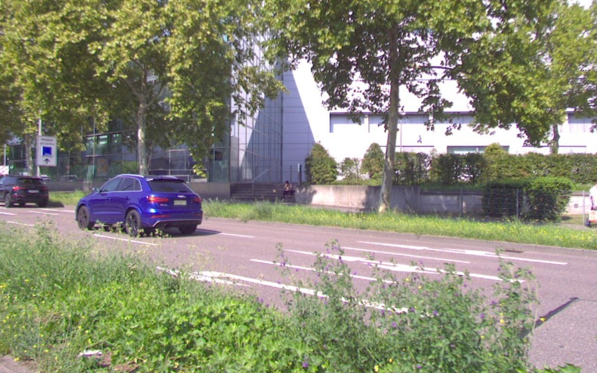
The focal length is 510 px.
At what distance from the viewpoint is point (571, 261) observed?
9702 millimetres

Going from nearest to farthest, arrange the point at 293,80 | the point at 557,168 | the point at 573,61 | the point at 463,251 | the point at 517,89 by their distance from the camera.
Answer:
the point at 463,251 < the point at 517,89 < the point at 557,168 < the point at 573,61 < the point at 293,80

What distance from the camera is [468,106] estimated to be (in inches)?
666

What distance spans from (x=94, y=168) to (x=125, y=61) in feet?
160

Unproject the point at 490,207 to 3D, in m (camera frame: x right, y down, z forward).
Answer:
(8.90, 0.94, 23.22)

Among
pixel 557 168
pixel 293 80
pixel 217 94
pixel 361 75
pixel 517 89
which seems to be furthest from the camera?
pixel 293 80

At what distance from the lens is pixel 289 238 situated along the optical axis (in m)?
13.6

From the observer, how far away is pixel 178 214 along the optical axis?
12417 millimetres

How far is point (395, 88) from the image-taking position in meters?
19.8

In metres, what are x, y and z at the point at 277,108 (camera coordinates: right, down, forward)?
(-2.43, -8.91, 59.26)

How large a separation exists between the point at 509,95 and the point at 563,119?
2.49m

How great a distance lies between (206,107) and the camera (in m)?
21.9

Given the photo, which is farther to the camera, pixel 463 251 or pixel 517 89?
pixel 517 89

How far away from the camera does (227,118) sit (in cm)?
2515

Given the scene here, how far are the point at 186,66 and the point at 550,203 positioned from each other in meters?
16.3

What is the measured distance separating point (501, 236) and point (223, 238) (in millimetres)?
7024

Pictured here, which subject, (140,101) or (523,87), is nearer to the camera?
(523,87)

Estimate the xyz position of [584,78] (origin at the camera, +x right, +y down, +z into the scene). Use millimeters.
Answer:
(19580, -7189, 33833)

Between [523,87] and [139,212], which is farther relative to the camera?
[523,87]

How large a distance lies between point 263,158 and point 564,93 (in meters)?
35.6

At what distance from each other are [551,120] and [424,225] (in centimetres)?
514

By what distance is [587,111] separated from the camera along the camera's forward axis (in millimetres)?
37671

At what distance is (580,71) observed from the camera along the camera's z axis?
96.2 ft
